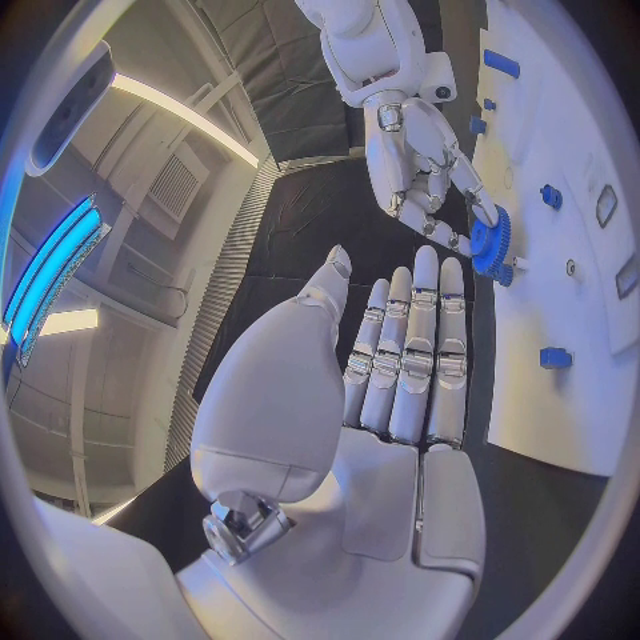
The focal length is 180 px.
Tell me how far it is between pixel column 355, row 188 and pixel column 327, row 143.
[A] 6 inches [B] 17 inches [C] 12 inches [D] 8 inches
[B]
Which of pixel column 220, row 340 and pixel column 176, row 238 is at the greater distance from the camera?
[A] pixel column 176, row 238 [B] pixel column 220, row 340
[A]
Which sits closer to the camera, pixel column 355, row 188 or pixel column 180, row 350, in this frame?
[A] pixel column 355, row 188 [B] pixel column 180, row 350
[A]
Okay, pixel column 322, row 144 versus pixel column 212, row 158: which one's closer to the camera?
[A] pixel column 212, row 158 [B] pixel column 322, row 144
[B]
